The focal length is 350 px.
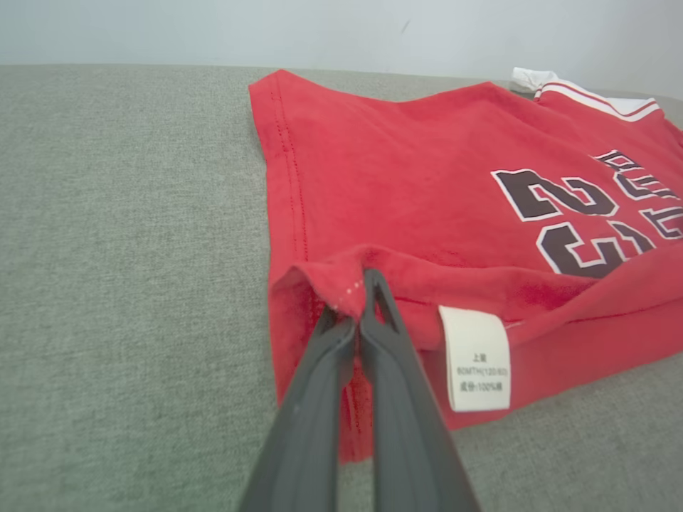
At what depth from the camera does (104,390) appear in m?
0.12

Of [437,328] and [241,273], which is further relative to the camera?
[241,273]

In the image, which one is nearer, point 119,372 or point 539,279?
point 119,372

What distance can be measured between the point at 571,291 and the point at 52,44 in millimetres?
560

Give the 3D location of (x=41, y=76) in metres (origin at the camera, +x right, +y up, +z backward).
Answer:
(-0.217, 0.131, -0.251)

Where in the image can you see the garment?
(397, 185)

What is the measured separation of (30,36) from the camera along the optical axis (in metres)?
0.38

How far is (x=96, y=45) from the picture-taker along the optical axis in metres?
0.40

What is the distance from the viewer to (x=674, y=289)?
0.582 feet

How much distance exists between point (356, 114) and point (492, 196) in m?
0.10

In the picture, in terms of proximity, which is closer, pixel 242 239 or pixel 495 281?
pixel 495 281

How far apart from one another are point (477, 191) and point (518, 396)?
0.395ft

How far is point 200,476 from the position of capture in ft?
0.35

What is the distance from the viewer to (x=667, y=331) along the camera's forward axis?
0.17m

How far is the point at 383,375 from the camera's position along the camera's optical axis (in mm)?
71

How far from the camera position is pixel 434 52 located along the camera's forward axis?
505 millimetres

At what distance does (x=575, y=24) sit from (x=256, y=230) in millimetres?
638

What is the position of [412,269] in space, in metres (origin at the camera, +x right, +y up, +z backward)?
(0.027, -0.005, -0.129)
